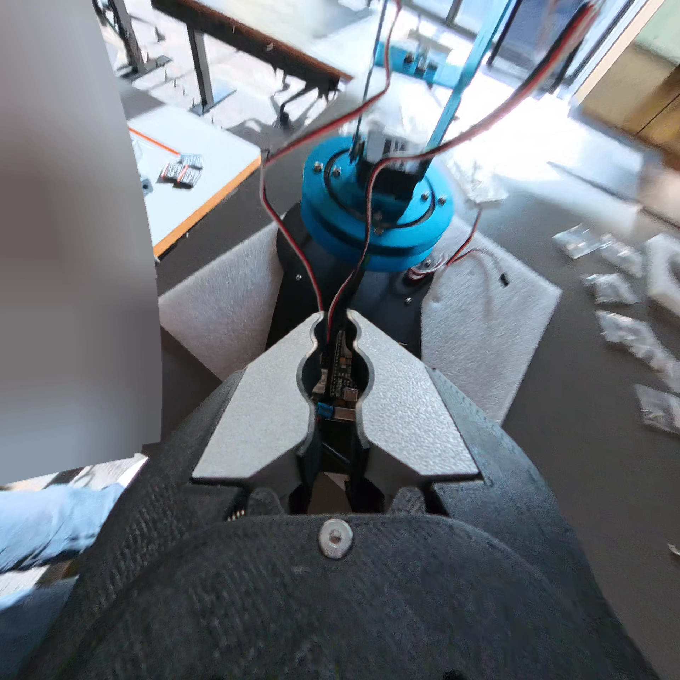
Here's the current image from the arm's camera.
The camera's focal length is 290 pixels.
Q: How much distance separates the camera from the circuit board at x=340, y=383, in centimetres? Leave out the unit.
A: 19.2
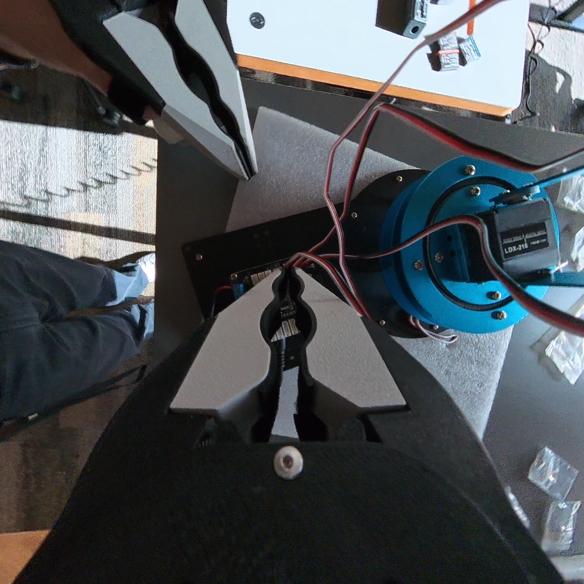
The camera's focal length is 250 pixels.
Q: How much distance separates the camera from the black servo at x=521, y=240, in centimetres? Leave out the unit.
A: 13.8
